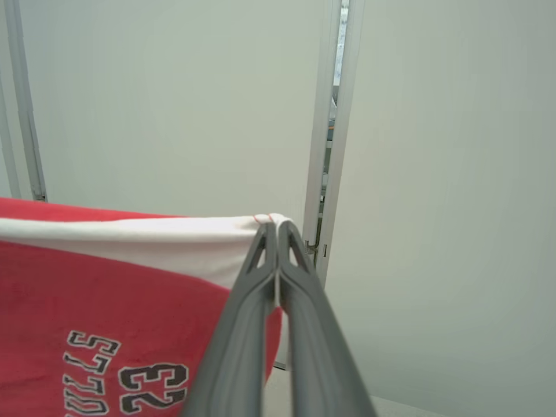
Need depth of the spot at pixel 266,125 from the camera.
53.9 centimetres
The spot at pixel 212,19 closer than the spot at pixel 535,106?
no
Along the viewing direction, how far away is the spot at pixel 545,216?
44.3 centimetres
